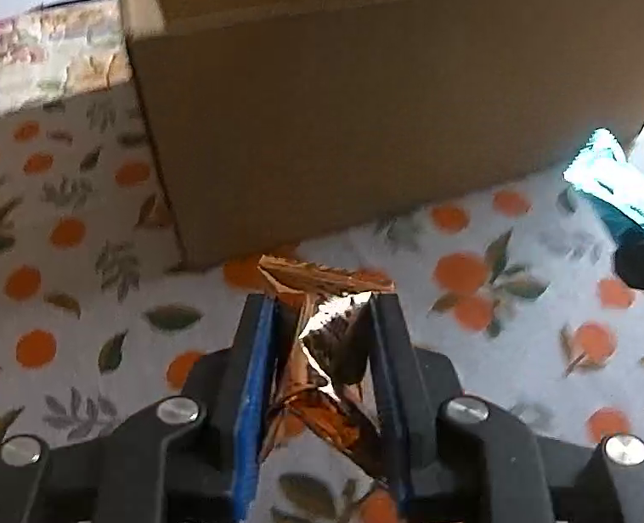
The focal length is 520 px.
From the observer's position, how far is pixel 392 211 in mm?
260

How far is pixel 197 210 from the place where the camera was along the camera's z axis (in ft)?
0.692

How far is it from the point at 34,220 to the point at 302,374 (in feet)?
0.729

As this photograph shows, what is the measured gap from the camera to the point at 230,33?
15.3 cm

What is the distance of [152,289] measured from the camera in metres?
0.234

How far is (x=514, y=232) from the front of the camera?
25.7cm

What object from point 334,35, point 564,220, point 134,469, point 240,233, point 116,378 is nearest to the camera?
point 134,469

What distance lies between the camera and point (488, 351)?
0.704ft

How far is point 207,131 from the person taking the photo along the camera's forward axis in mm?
181

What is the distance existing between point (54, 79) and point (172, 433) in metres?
0.938

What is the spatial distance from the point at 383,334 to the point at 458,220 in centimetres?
16.9

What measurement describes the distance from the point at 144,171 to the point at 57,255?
0.072 metres

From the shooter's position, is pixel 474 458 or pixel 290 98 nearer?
pixel 474 458

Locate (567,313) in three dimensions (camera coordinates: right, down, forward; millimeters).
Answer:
(114, 28, 224)

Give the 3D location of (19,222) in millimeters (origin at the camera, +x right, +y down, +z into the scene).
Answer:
(-170, -16, 258)

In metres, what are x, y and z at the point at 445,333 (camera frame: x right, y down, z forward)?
(0.053, 0.032, 0.221)

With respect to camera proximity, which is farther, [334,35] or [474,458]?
[334,35]

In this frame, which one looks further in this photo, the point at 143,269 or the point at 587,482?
the point at 143,269

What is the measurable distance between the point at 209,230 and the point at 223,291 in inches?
1.18

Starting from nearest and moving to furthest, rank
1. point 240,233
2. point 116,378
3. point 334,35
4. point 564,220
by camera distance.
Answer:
point 334,35 → point 116,378 → point 240,233 → point 564,220

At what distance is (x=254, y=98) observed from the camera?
17.6 centimetres

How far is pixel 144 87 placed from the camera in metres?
0.158

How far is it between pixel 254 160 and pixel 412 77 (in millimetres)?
71
